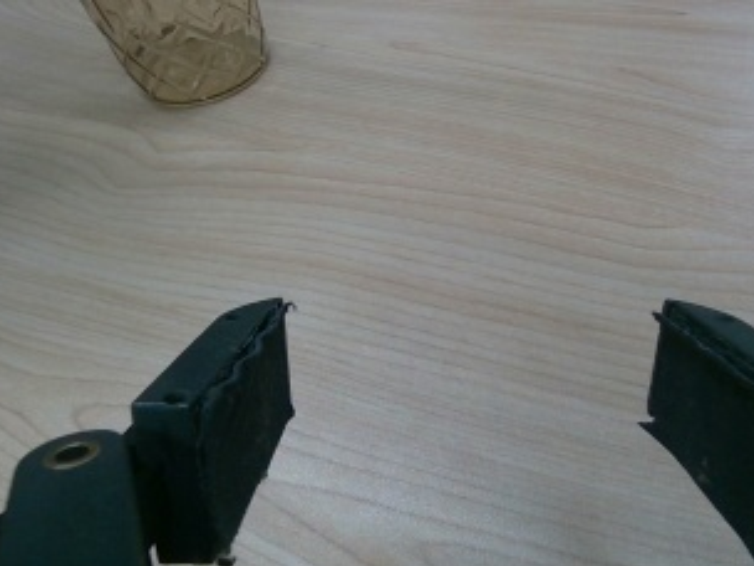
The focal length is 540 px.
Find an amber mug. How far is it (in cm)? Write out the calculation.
Pixel: (189, 43)
Edge pixels: (115, 53), (266, 53)
Size in the image = 266 - 115 = 151 px
Actual size ~ 6.9 cm
Depth = focal length * actual size / size in the image = 540 * 6.9 / 151 = 24.7 cm
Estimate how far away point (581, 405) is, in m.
0.157
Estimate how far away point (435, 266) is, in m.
0.192
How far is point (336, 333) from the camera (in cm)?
17.9
